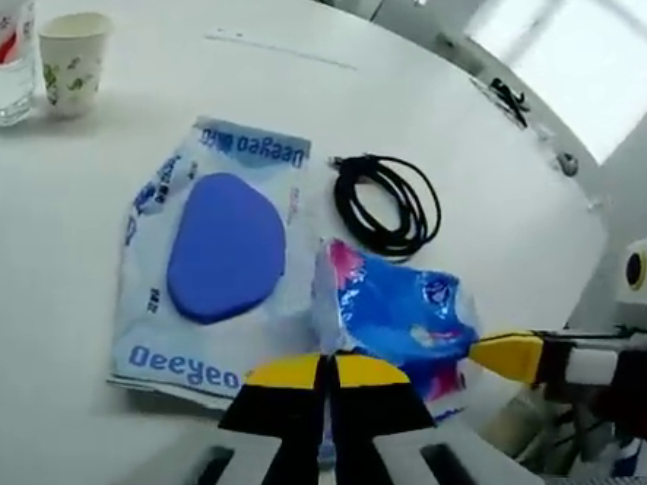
Query: what depth is pixel (x=485, y=19) at
Roughly is fine.
Result: 200 centimeters
Query: Who's farther from the camera here, pixel (x=240, y=145) or pixel (x=140, y=181)?
Result: Pixel (x=240, y=145)
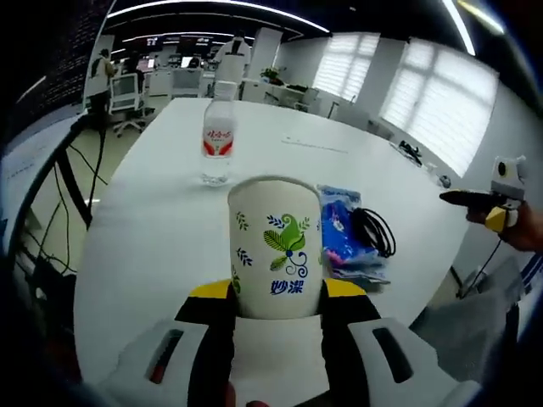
Query: what depth is pixel (x=401, y=275) at
Roughly is fine.
Result: 26 centimeters
Query: Who's farther from the camera here, pixel (x=395, y=173) or pixel (x=163, y=313)?
Result: Pixel (x=395, y=173)
